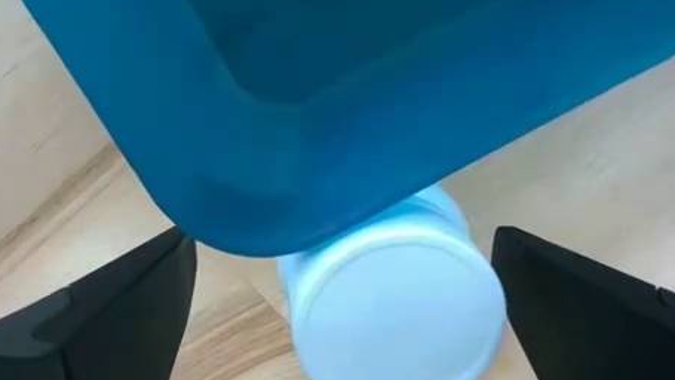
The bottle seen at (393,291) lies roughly 32 mm from the fingertips.
